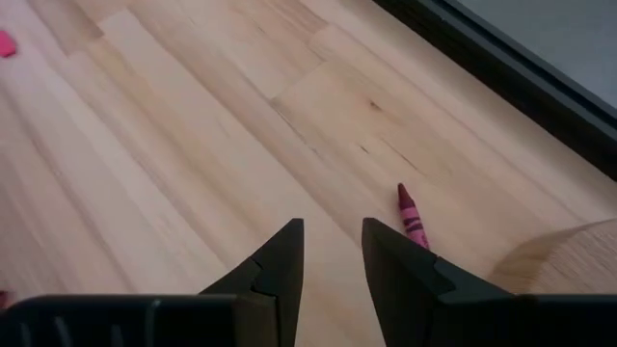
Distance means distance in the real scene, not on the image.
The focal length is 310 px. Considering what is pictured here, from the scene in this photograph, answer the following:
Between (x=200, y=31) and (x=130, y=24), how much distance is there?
0.156 ft

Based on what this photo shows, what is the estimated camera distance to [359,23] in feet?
0.701

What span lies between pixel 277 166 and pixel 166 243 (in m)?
0.068

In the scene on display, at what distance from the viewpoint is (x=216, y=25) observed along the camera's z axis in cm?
21.0

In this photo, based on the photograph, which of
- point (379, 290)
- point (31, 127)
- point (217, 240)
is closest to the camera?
point (379, 290)

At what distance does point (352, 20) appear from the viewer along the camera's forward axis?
215 millimetres

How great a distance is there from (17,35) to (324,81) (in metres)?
0.202

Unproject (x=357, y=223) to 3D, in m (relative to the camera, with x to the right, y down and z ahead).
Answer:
(0.026, 0.025, 0.162)

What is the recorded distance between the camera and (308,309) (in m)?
0.145

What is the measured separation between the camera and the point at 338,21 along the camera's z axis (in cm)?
21.4

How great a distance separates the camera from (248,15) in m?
0.214

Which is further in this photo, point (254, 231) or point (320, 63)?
point (320, 63)

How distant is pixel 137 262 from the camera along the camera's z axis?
151mm

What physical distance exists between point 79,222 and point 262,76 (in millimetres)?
128

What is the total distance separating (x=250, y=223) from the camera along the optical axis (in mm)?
160

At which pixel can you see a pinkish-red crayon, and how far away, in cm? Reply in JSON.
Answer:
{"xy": [411, 217], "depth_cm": 16.1}

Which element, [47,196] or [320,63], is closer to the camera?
[47,196]

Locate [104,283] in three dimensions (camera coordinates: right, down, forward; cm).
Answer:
(-9.6, 5.1, 14.7)
